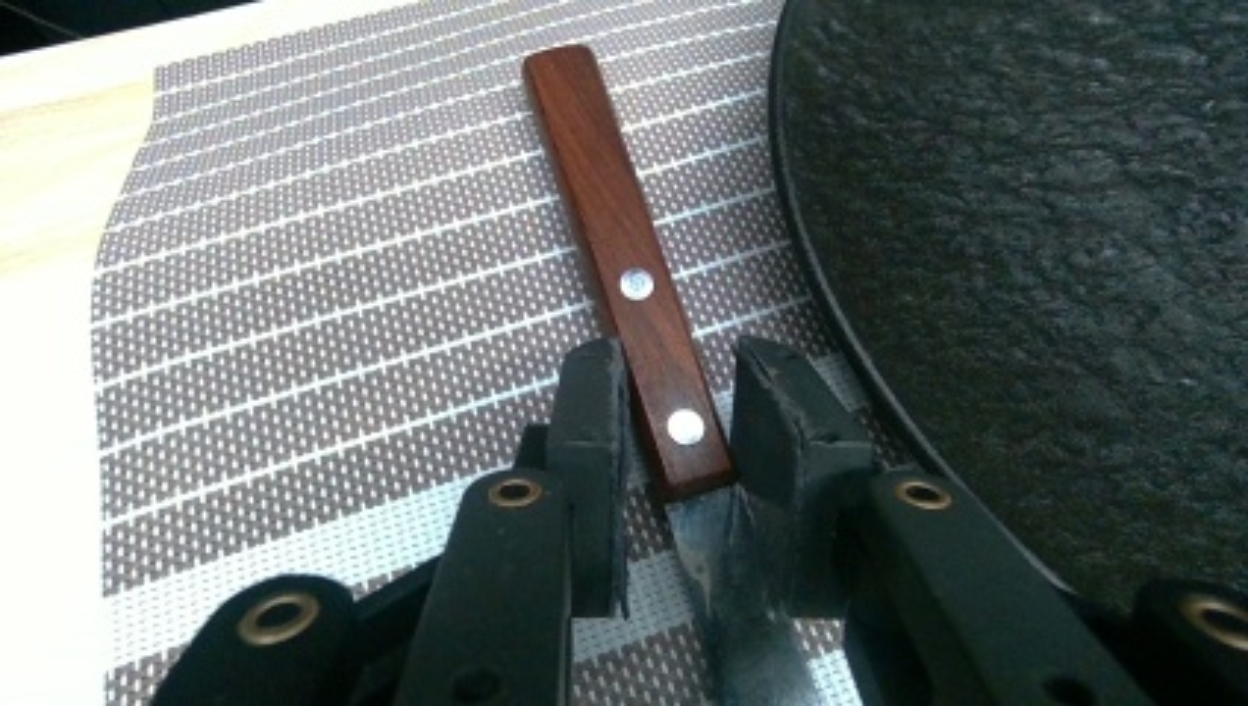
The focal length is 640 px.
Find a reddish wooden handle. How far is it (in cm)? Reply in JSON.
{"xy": [569, 98], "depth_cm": 11.9}
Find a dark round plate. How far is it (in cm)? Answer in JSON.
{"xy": [1011, 136], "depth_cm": 12.3}
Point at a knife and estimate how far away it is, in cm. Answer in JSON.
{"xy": [760, 672], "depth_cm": 8.2}
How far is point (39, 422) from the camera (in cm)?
11.3
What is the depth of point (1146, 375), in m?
0.10
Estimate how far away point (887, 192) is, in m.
0.11
